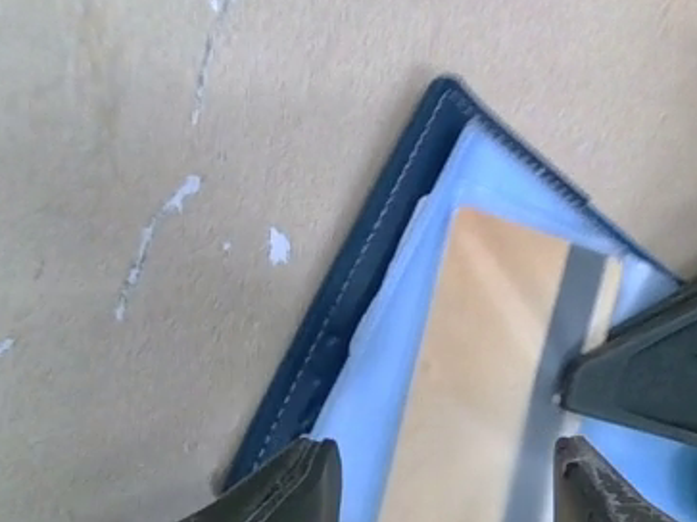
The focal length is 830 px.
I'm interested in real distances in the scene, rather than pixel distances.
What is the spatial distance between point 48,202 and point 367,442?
81mm

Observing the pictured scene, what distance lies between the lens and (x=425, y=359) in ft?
0.618

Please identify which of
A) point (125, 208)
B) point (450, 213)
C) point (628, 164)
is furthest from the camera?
point (628, 164)

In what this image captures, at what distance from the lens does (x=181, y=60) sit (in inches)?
6.44

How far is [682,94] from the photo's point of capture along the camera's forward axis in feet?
0.771

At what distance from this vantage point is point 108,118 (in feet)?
0.518

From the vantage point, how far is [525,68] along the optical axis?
0.671ft

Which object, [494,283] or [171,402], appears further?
[494,283]

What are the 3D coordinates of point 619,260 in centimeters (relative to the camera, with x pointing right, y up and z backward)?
(7.3, 0.0, -21.5)

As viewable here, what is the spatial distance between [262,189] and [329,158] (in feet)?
0.055

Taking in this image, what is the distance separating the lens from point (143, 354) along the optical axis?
0.531ft

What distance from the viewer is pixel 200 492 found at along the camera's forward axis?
168 mm

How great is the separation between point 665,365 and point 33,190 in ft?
0.482

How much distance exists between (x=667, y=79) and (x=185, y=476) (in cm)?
16.9

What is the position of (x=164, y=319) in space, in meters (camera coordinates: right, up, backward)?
(-0.034, -0.011, -0.164)

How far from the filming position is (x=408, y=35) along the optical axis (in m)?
0.188

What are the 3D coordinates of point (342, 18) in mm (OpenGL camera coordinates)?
(0, 51, -180)

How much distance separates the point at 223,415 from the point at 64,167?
55 mm

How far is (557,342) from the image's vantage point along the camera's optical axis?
0.202 metres

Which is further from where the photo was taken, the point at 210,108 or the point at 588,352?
the point at 588,352

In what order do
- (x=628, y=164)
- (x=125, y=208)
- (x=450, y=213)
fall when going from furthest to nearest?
1. (x=628, y=164)
2. (x=450, y=213)
3. (x=125, y=208)

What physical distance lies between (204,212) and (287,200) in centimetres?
1.7
